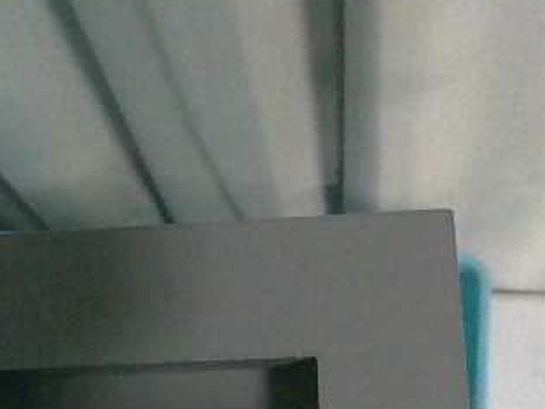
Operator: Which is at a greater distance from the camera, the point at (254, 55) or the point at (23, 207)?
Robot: The point at (23, 207).
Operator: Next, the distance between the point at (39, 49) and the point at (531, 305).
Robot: Approx. 26.7 cm.
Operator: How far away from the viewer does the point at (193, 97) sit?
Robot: Approx. 25.3 cm.
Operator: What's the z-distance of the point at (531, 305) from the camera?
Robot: Approx. 36.2 cm.
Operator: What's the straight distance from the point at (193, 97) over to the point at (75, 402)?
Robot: Approx. 16.0 cm.
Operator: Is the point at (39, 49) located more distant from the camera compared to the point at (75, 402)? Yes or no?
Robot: Yes.
